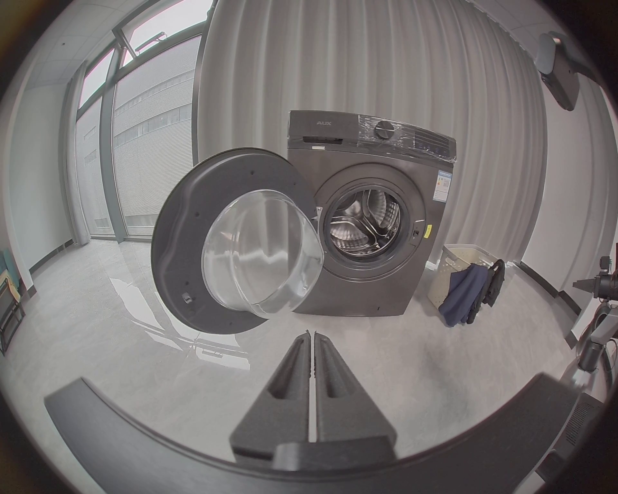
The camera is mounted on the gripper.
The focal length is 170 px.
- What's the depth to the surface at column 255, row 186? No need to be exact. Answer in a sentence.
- Seen from the camera, the surface at column 255, row 186 lies at a depth of 31 centimetres.
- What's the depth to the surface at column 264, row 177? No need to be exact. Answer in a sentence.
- Seen from the camera, the surface at column 264, row 177 lies at a depth of 33 centimetres.
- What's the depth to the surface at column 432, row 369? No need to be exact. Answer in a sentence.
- Seen from the camera, the surface at column 432, row 369 lies at a depth of 50 centimetres.
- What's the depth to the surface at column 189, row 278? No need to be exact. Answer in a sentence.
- Seen from the camera, the surface at column 189, row 278 lies at a depth of 26 centimetres.
